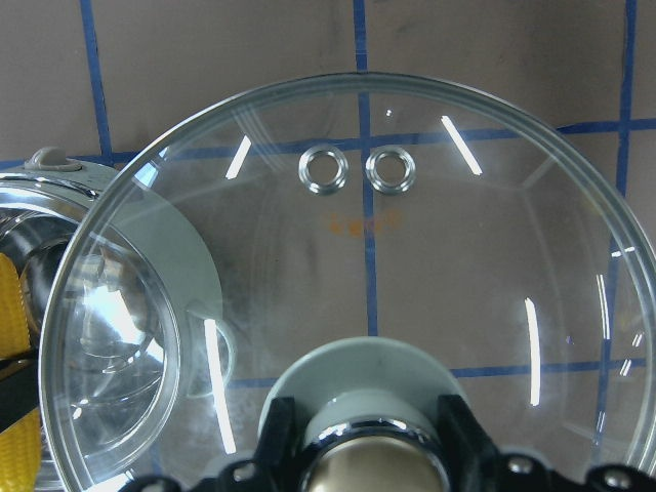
depth to the spot at column 554, row 354: 453 mm
distance camera to the spot at column 625, row 157: 434 mm
range to the spot at column 121, row 114: 434 mm
measured depth of the spot at column 267, row 67: 423 mm
